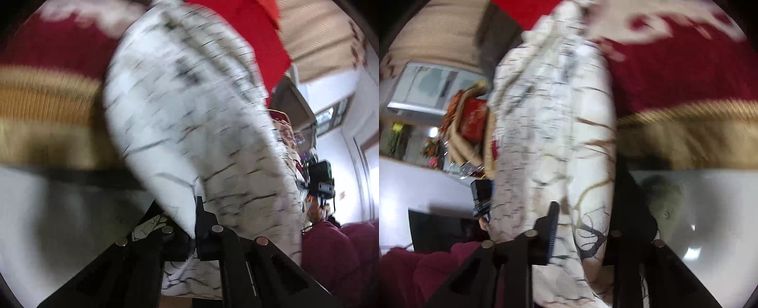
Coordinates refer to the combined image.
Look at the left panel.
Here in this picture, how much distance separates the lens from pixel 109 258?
0.161 ft

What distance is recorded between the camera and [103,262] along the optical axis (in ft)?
0.151

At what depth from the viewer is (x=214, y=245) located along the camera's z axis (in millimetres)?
68

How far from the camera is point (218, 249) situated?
6.5 cm

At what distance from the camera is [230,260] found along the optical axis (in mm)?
51

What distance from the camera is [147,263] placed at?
5.1 centimetres

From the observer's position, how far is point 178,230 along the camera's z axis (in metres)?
0.078

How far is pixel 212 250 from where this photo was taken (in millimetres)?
65
